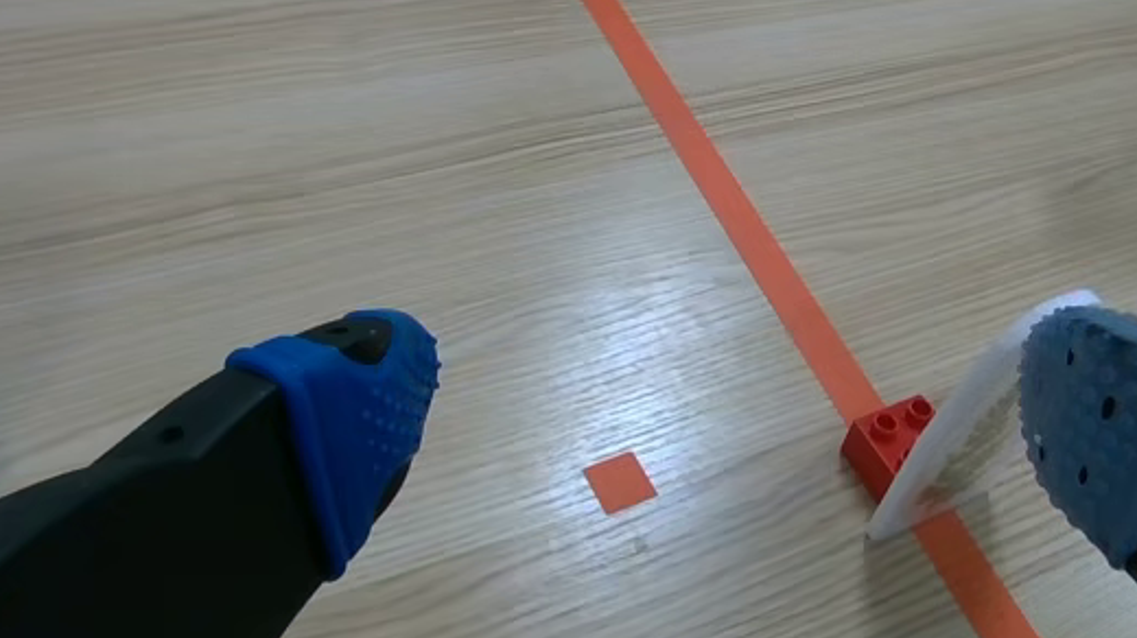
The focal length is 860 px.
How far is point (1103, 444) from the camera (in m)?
0.101
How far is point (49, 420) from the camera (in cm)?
29.1
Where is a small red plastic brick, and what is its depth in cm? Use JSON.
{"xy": [880, 438], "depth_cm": 30.6}
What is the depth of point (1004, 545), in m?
0.309
